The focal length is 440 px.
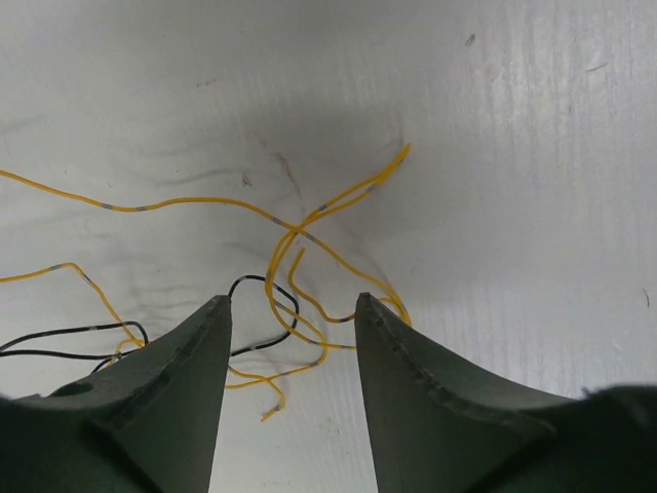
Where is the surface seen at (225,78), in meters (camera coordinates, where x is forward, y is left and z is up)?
(0.148, 0.036, 0.058)

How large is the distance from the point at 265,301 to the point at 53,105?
11.2cm

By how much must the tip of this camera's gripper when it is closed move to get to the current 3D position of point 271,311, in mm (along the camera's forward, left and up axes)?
(31, 10, -9)

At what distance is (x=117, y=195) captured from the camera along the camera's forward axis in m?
0.171

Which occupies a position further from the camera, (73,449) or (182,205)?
(182,205)

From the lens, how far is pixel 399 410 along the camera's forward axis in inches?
3.44

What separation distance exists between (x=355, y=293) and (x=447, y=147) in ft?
0.205

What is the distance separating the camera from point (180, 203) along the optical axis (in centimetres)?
16.8

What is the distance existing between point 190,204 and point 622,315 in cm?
16.0

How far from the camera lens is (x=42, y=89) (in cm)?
15.9

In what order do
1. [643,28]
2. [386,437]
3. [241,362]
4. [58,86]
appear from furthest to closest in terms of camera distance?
[241,362], [58,86], [643,28], [386,437]

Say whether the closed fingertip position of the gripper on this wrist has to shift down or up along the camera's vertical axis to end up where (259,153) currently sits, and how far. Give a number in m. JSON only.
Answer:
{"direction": "up", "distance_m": 0.051}

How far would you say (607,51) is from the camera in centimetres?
13.0

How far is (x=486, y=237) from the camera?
155mm

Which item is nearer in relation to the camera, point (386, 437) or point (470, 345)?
point (386, 437)

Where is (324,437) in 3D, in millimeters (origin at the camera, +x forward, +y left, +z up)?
(201, 3, -87)

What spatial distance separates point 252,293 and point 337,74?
8.9 centimetres

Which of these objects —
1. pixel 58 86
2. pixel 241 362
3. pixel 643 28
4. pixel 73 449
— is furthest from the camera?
pixel 241 362

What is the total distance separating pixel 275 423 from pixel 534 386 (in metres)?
0.111

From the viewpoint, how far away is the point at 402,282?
0.546 feet

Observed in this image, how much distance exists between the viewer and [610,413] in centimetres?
3.5

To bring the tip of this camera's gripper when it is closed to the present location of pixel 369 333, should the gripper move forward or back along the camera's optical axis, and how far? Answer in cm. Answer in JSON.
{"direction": "back", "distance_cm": 2.5}

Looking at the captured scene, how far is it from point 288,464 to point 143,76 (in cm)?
18.3

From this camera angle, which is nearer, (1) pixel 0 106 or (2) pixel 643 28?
(2) pixel 643 28

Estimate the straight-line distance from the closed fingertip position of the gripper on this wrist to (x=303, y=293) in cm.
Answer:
2.6

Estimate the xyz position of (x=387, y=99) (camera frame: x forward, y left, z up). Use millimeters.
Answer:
(143, -18, 48)

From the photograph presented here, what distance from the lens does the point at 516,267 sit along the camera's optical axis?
15.8 centimetres
